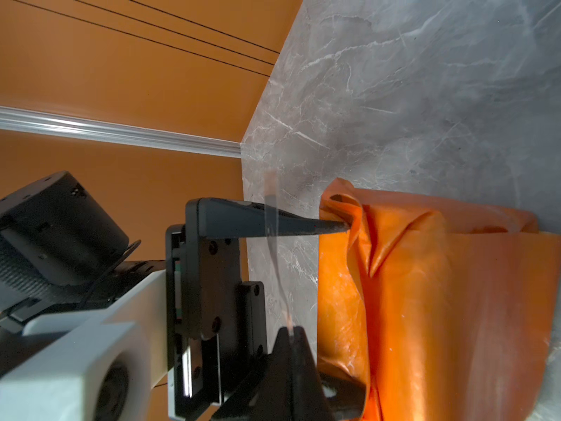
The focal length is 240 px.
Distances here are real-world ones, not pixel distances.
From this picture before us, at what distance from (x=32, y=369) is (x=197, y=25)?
647mm

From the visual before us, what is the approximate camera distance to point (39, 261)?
0.487 ft

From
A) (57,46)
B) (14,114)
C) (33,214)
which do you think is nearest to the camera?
(33,214)

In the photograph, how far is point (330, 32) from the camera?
15.12 inches

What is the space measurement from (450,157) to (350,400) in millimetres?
201

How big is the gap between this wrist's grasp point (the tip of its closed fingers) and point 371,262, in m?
0.050

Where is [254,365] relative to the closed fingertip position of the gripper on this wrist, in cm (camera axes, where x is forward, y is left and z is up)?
(6.8, 2.3, -5.0)

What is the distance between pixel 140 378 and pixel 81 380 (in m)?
0.034

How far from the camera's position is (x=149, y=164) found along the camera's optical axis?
0.818 meters

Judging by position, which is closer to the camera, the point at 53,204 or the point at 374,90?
the point at 53,204

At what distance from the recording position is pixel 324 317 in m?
0.144

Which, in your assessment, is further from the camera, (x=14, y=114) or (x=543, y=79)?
(x=14, y=114)

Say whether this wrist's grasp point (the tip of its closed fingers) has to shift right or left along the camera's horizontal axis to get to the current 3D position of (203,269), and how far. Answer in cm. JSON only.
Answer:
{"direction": "left", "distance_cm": 4.8}

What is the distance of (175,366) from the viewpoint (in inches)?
5.32

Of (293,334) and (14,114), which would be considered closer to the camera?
(293,334)

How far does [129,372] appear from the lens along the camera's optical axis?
8.7 centimetres

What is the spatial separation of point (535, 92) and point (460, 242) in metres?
0.148

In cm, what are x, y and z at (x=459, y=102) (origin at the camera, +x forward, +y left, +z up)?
(20.1, -16.0, 9.0)

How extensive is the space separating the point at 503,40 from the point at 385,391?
246 mm

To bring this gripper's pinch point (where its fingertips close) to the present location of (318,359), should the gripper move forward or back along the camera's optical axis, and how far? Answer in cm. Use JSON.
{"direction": "forward", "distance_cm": 5.2}

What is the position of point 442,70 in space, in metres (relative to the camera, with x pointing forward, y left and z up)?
(0.216, -0.155, 0.124)

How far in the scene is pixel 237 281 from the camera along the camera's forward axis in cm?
16.7

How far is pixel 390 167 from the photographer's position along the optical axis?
26.9 centimetres

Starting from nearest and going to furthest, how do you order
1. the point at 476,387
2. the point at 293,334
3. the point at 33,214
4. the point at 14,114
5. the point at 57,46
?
the point at 293,334 → the point at 476,387 → the point at 33,214 → the point at 57,46 → the point at 14,114

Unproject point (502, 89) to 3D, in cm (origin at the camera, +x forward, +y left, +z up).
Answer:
(17.3, -17.3, 8.7)

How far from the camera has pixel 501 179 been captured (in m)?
0.174

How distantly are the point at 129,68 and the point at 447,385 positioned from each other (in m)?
0.801
